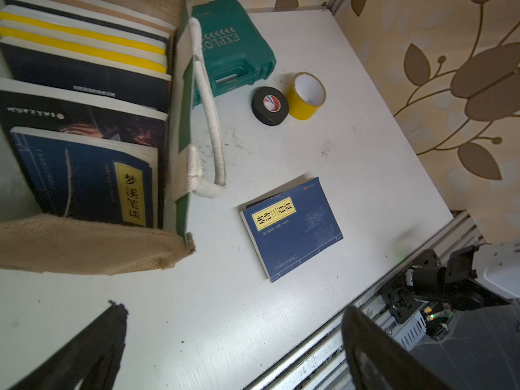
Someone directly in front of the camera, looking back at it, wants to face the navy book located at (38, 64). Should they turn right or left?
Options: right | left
right
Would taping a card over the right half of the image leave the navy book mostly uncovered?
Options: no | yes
yes
